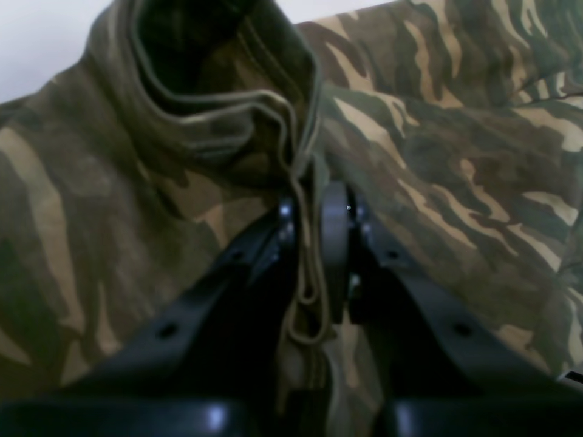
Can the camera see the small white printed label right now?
No
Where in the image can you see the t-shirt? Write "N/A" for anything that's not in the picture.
<470, 152>
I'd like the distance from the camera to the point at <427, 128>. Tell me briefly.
The point at <427, 128> sits about 7.0 inches away.
